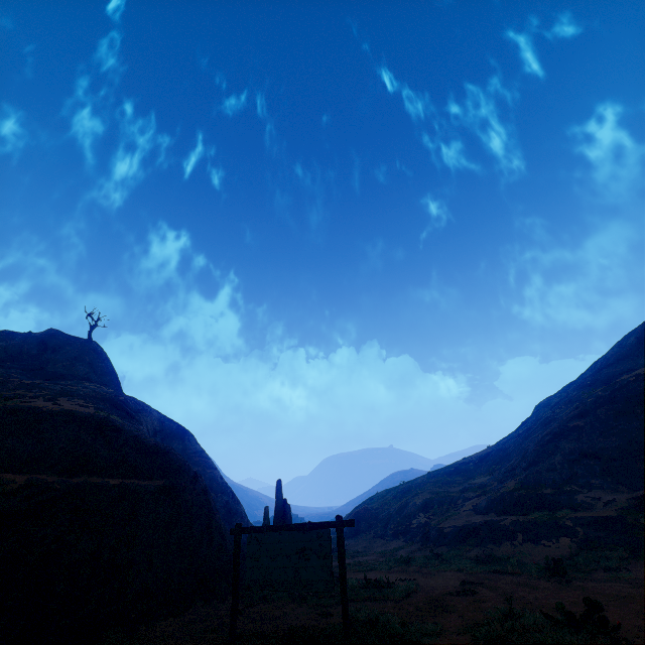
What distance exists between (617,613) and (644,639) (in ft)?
6.50

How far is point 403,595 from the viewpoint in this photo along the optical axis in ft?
33.8

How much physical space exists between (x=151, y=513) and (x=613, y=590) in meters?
14.3

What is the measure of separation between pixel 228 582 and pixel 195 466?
70.5 ft

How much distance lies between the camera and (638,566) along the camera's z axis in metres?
11.6

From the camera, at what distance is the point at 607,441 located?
69.3 feet

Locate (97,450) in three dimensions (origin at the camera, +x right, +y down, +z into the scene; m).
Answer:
(-8.88, 5.07, 12.72)

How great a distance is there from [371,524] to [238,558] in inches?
1261

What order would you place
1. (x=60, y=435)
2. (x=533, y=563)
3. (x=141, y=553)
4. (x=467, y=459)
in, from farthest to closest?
(x=467, y=459) → (x=533, y=563) → (x=60, y=435) → (x=141, y=553)

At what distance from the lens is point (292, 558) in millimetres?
7496

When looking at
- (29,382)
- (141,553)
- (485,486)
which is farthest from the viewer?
(485,486)

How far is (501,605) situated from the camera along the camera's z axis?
8.70 m

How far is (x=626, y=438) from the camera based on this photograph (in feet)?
67.3

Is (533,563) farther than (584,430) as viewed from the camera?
No

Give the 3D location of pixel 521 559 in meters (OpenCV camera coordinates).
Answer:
(9.19, 10.96, 14.89)

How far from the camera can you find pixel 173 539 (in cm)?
1123

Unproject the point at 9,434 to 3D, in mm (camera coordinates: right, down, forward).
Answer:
(-10908, 3917, 11242)

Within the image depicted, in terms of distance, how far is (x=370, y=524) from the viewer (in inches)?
1372

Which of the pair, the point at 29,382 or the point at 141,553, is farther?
the point at 29,382

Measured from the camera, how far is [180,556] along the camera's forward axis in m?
11.0

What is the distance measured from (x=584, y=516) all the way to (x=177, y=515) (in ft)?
60.8

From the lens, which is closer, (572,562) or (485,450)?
(572,562)

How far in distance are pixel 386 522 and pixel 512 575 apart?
75.5 ft
